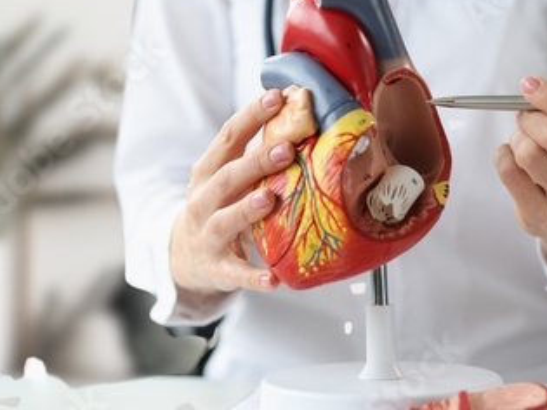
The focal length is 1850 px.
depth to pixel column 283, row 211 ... 1.130 metres.
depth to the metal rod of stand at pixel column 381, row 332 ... 1.176 metres.
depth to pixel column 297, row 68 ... 1.149 metres.
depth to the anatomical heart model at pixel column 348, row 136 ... 1.105 metres.
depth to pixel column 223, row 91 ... 1.439 metres.
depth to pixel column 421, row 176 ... 1.153 metres.
